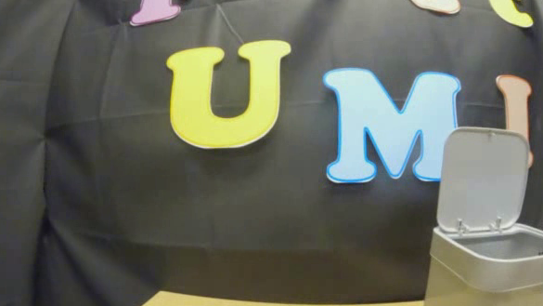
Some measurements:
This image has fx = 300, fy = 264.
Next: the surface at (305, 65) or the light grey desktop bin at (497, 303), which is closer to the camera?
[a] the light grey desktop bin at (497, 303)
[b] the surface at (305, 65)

a

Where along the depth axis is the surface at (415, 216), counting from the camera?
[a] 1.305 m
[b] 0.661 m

b

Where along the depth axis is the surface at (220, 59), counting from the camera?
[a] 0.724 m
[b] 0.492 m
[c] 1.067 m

a

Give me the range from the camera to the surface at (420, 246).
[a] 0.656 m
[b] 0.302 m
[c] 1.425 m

a

